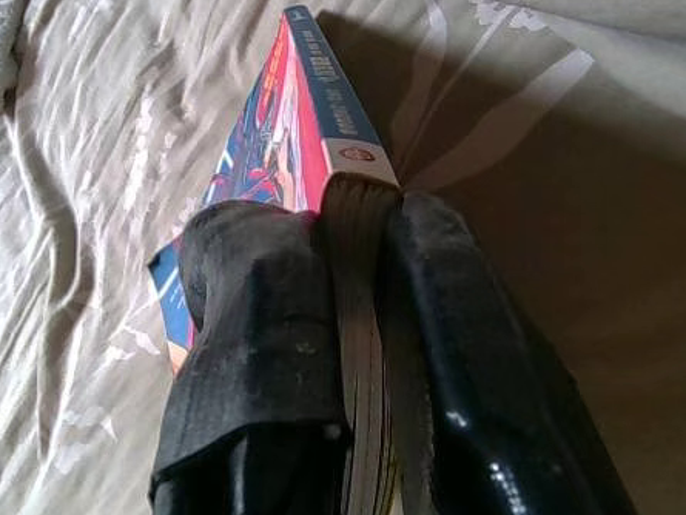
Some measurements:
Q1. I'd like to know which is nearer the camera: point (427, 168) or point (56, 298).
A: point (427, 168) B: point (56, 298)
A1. A

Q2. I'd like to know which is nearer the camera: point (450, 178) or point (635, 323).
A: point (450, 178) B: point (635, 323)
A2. B

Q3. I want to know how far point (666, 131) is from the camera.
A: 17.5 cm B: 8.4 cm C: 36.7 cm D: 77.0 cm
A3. A

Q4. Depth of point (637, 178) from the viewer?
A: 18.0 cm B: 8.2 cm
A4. A

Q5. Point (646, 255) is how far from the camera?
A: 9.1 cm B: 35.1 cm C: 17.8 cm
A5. C

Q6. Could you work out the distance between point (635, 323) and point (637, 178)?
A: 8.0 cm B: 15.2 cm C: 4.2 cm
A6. C

